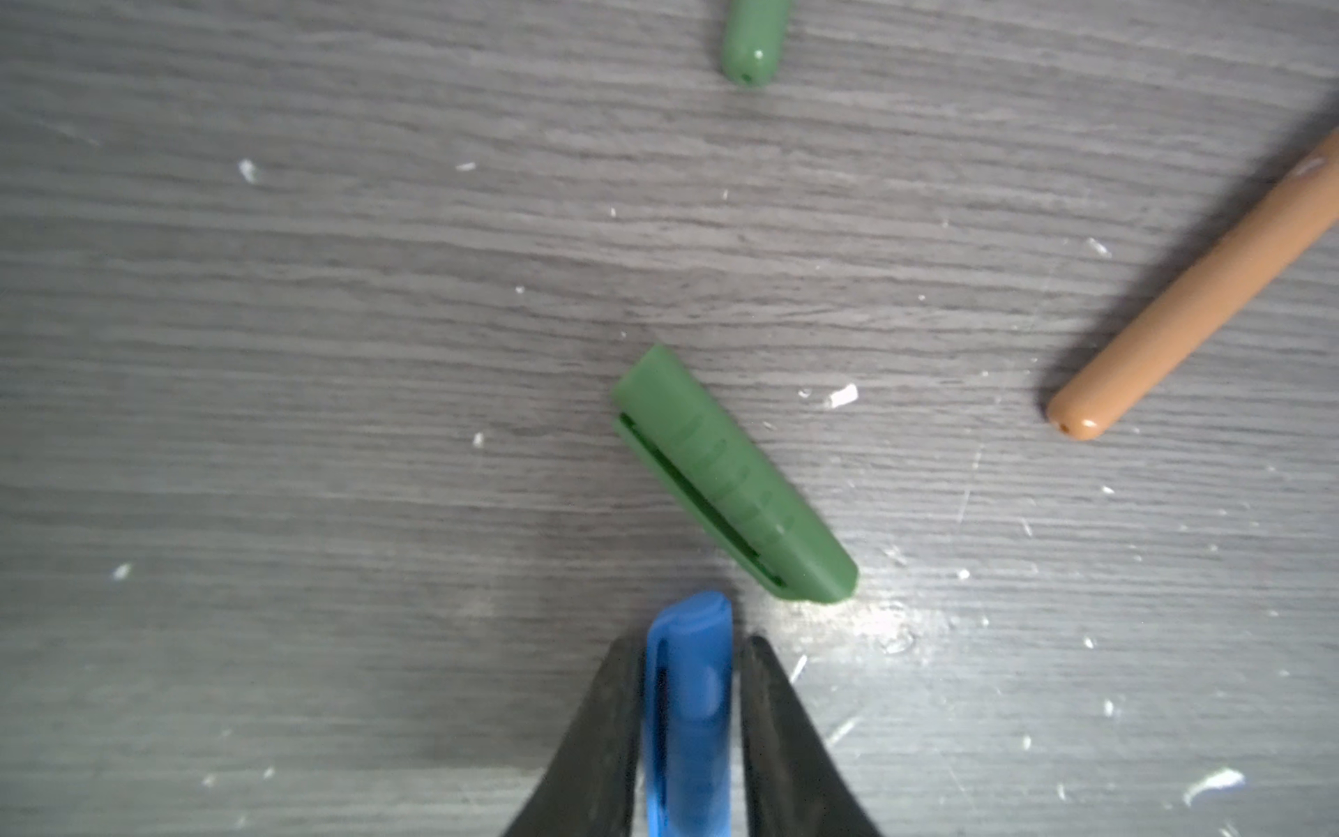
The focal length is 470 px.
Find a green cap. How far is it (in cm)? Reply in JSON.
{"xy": [731, 479], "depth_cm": 8.3}
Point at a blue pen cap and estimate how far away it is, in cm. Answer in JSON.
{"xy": [688, 716], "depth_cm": 7.9}
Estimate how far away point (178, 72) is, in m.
0.077
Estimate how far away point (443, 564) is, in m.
0.090
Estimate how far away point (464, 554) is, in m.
0.090
